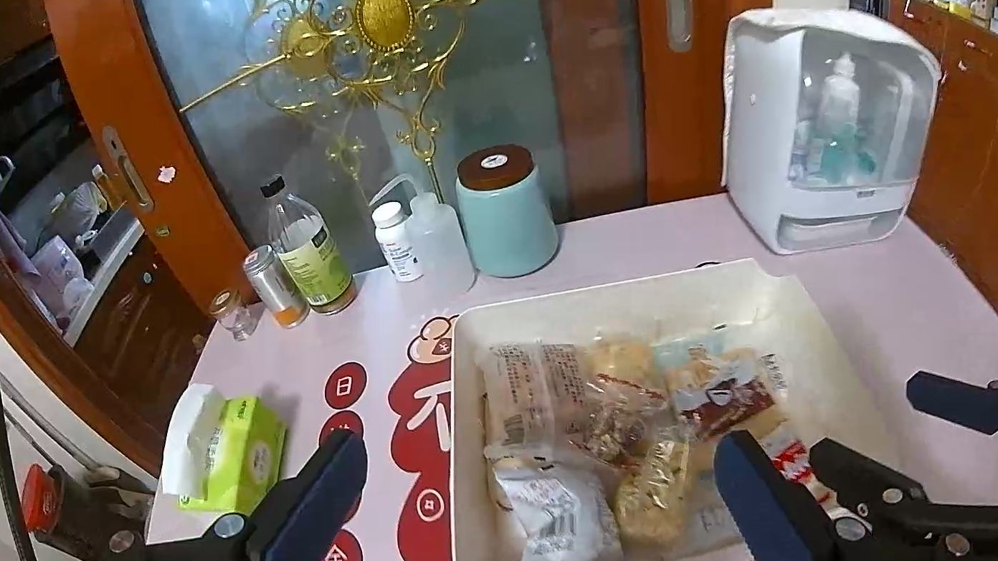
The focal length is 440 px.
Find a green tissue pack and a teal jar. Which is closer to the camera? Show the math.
Green tissue pack: at (245, 448), depth ≈ 34.4 cm
Teal jar: at (508, 226), depth ≈ 48.8 cm
Compare the depths: 34.4 < 48.8
Closer to the camera: green tissue pack
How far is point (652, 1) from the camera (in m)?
0.424
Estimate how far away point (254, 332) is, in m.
0.556
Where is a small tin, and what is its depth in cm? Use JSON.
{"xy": [269, 277], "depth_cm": 49.2}
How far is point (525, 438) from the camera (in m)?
0.336
